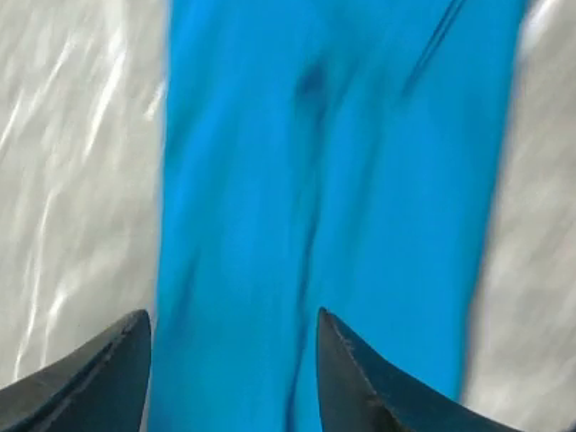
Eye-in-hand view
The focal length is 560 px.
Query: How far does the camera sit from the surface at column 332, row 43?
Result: 32.1 centimetres
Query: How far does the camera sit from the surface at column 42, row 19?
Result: 42.6 centimetres
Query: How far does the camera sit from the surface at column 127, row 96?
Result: 39.3 centimetres
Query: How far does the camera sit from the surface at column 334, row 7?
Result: 31.9 centimetres
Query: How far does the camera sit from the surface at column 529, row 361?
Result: 28.8 centimetres
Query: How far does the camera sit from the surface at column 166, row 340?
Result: 38.8 centimetres
